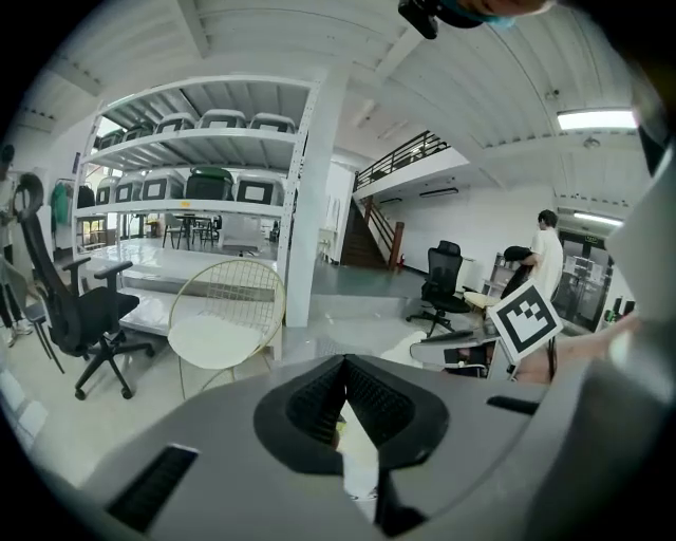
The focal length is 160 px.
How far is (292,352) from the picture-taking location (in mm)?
1141

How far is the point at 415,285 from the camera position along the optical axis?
9.136 feet

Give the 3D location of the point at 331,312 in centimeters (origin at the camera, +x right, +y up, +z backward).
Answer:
(-10.7, -42.9, -174.3)

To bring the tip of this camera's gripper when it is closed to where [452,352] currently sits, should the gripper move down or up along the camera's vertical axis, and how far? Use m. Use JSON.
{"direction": "down", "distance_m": 0.047}

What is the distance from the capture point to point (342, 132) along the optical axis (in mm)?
5784

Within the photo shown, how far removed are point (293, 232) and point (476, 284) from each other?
3715 millimetres

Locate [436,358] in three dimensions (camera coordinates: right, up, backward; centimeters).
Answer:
(12.8, -11.4, -18.0)

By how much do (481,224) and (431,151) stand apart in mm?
2097

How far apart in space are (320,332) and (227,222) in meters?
1.590

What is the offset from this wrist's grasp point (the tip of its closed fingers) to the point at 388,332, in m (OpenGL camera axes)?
(0.512, -0.589, -1.541)

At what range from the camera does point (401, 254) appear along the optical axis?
5309 mm

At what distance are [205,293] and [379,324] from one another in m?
1.925

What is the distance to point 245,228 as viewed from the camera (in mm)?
1683

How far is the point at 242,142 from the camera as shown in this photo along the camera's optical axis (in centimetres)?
71.6

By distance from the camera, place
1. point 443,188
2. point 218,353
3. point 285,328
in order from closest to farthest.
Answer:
point 218,353 < point 285,328 < point 443,188

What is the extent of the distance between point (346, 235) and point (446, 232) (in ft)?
8.619

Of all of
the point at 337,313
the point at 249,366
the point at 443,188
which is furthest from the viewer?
the point at 443,188

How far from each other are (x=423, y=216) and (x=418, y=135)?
2.276m

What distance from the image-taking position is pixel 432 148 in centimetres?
284.0

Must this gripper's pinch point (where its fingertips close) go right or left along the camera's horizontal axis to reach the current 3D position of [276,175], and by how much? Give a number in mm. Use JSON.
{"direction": "left", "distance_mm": 407}

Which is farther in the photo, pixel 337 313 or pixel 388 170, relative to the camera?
pixel 388 170

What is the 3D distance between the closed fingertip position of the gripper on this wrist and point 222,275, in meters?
0.942

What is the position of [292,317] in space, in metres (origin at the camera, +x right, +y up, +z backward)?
(-0.464, -0.417, -1.454)

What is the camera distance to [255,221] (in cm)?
171.9

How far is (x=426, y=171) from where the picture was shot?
2.829 m

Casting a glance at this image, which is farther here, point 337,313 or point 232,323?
point 337,313

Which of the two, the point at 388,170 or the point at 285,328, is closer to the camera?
the point at 285,328
